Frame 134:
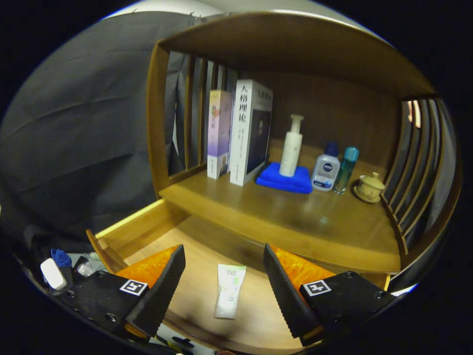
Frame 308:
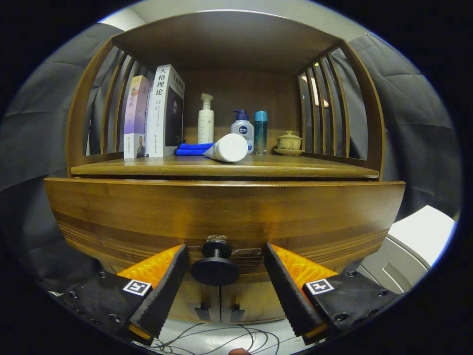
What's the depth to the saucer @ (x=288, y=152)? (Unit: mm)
422
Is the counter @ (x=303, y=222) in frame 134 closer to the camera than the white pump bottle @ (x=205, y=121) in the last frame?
yes
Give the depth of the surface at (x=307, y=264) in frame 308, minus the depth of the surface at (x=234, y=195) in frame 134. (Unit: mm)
-233
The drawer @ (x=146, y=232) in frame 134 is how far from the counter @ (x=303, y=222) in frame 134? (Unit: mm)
312
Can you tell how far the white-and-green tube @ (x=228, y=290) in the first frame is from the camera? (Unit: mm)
216
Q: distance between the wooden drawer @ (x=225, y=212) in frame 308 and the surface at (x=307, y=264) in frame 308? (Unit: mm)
86
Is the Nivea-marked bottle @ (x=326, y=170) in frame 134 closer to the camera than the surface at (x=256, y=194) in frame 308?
no
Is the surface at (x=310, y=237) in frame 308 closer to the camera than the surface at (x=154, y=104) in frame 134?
yes
